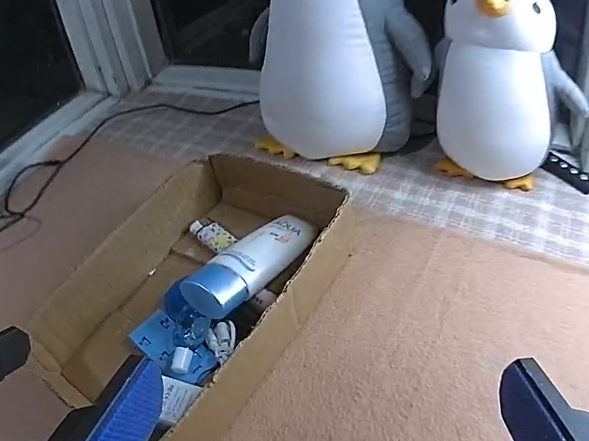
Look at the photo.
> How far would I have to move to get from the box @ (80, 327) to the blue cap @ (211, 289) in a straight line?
Around 14.4 cm
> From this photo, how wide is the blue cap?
Around 4.1 cm
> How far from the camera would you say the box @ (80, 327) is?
Around 35.9 cm
